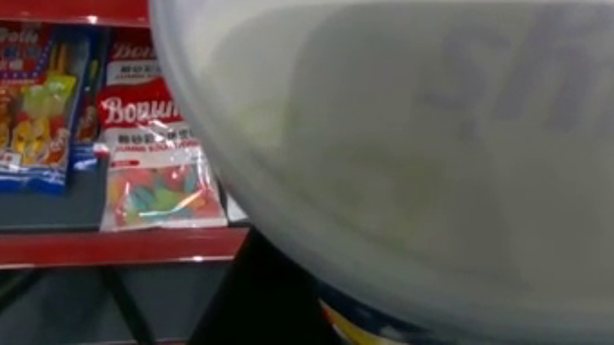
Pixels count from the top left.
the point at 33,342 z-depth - 102.0 cm
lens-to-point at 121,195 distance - 68.5 cm
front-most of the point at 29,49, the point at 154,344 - the point at 29,49
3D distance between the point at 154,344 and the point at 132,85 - 48.2 cm
